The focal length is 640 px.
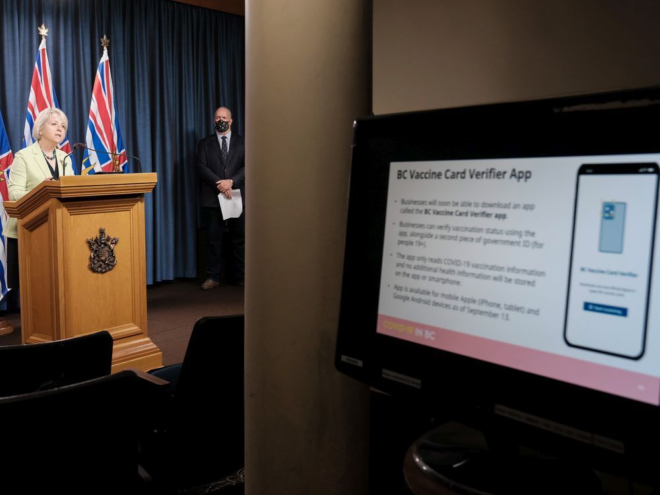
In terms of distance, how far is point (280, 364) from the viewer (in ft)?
3.81

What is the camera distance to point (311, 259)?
3.75 feet

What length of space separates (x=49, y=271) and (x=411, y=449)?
340 centimetres

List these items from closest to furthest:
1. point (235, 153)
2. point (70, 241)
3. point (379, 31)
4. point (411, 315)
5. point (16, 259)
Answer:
point (411, 315), point (379, 31), point (70, 241), point (16, 259), point (235, 153)

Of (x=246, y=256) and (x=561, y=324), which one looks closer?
(x=561, y=324)

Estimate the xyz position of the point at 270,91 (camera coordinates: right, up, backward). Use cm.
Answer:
(-11, 28, -115)

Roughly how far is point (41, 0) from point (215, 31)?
2.08m

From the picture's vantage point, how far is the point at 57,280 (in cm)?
371

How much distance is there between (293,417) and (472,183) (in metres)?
0.56

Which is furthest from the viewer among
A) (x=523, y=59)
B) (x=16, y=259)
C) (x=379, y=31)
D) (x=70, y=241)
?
(x=16, y=259)

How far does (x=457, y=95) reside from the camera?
1773 mm

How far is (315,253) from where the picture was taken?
3.75 feet

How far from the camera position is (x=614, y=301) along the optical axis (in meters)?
0.70

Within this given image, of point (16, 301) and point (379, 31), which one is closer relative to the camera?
point (379, 31)

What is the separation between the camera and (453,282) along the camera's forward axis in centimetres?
84

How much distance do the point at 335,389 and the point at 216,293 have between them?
19.1 ft

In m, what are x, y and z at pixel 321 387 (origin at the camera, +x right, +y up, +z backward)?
(-0.02, -0.25, -1.15)

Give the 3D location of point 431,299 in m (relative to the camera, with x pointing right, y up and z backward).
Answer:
(0.14, -0.07, -0.87)

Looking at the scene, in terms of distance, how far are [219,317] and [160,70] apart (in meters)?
5.64

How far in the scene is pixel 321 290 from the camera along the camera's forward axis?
1.14 m

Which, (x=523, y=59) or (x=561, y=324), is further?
(x=523, y=59)

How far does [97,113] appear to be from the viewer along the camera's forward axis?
20.2 feet

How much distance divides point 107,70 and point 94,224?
9.58ft
